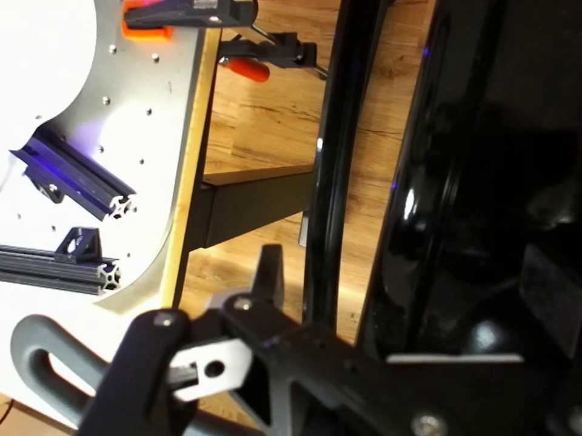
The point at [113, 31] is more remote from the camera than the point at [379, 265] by 15.3 cm.
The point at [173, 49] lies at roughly 34.4 cm from the camera.
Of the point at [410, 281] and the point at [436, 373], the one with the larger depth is the point at [410, 281].
